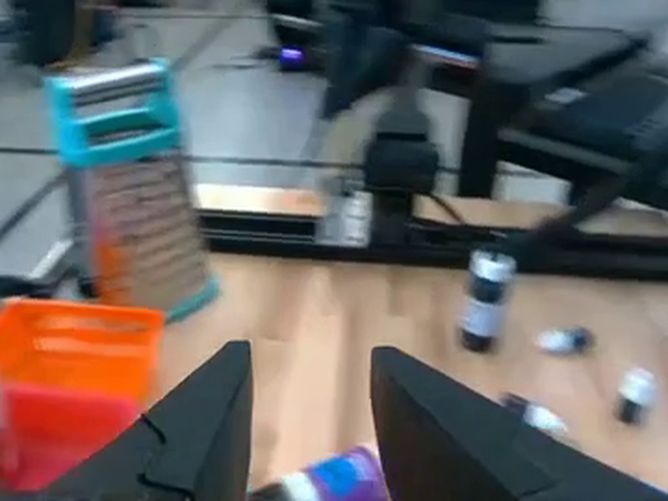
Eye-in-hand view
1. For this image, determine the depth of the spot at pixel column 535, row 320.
~63.6 cm
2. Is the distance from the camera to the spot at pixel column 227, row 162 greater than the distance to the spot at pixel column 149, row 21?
no
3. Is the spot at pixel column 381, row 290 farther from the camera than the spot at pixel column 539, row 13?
no
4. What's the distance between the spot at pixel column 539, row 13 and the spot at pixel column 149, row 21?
~458.3 cm
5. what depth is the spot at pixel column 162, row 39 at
~479.7 cm
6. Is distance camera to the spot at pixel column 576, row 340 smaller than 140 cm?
yes
